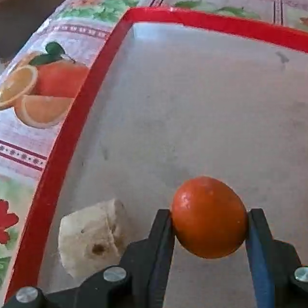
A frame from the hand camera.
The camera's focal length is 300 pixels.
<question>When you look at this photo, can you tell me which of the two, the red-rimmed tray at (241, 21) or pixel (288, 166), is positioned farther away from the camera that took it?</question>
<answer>red-rimmed tray at (241, 21)</answer>
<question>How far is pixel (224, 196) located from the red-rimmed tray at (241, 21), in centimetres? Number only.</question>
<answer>15.4</answer>
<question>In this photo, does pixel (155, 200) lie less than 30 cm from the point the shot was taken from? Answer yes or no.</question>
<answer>Yes</answer>
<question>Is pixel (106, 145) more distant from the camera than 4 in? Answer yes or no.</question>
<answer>Yes</answer>
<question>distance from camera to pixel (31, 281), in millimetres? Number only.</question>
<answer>130</answer>
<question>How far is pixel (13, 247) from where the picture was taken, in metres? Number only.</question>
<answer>0.153</answer>
